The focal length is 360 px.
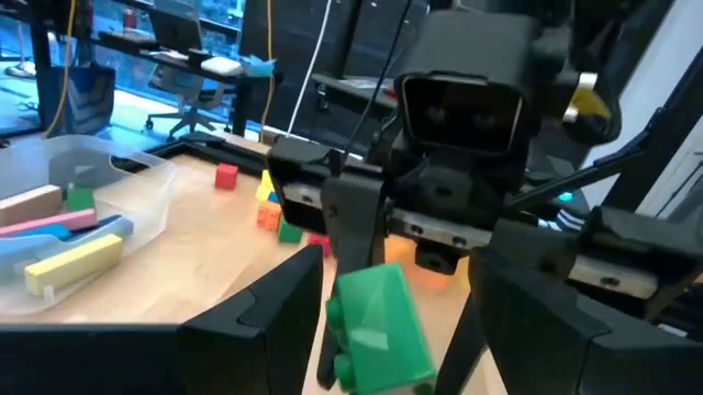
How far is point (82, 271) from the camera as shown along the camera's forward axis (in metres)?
0.33

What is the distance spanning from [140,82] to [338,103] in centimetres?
283.7

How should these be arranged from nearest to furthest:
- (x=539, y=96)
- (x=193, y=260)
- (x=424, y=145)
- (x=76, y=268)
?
(x=539, y=96) < (x=424, y=145) < (x=76, y=268) < (x=193, y=260)

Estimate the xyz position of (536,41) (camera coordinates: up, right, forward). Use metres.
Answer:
(0.057, 0.064, 0.125)

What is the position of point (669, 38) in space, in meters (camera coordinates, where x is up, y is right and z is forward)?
(1.191, 2.309, 2.583)

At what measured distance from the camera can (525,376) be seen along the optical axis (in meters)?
0.07

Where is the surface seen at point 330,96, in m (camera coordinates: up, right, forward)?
(0.305, -0.071, 1.029)

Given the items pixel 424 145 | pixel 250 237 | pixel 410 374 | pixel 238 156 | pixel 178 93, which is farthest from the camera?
pixel 178 93

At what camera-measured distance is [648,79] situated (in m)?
2.69

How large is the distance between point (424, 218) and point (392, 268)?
0.07 m

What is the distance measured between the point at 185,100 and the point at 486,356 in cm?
314.5

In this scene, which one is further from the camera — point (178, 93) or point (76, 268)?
point (178, 93)

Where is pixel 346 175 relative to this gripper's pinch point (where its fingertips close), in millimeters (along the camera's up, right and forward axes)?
(31, -14, 52)

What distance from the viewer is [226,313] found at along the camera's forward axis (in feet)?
0.21

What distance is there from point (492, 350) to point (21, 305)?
0.37 meters

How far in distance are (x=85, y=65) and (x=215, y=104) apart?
898 mm

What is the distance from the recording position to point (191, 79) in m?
2.80

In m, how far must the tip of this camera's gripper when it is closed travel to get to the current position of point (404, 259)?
0.38

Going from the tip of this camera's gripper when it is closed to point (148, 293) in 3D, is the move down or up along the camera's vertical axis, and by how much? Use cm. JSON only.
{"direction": "down", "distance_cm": 7.0}

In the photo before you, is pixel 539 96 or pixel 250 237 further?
pixel 250 237

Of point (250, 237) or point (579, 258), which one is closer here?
point (579, 258)

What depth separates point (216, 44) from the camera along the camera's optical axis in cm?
323.6

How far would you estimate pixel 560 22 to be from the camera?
153 millimetres

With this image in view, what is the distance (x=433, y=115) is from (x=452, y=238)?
0.189 feet

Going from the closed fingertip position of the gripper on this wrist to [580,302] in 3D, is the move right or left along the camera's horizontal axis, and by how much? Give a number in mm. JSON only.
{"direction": "right", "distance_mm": 34}

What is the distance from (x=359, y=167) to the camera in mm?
165

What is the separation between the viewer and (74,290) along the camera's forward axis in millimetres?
319
